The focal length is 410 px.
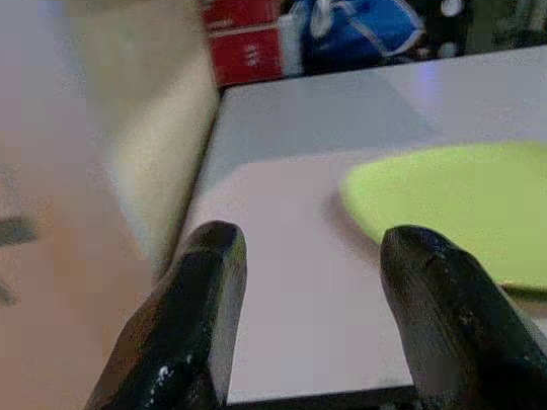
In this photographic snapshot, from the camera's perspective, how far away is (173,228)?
1.483 ft

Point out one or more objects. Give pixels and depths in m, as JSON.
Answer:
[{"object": "blue bag", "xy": [354, 17], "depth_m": 0.835}, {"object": "red box", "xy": [243, 27], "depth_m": 0.804}]

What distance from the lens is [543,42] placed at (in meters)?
0.854

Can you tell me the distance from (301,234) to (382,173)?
110 mm

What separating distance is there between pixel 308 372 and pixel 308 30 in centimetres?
74.9

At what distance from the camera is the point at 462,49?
101.8 cm

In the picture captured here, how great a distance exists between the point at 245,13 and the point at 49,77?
59.7cm

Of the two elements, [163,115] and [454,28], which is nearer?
[163,115]

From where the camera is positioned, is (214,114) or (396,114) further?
(214,114)

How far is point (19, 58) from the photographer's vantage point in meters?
0.274

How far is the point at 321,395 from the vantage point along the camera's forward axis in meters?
0.225

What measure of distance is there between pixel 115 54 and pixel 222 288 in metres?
0.351

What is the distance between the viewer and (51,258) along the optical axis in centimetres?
37.4

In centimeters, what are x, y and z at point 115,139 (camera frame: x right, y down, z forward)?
(-13.0, -5.4, 33.9)

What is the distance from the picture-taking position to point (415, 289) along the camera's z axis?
0.259 feet

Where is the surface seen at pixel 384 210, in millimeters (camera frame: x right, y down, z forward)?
(94, 4, 347)

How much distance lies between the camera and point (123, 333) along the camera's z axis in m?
0.064

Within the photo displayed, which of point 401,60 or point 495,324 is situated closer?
point 495,324
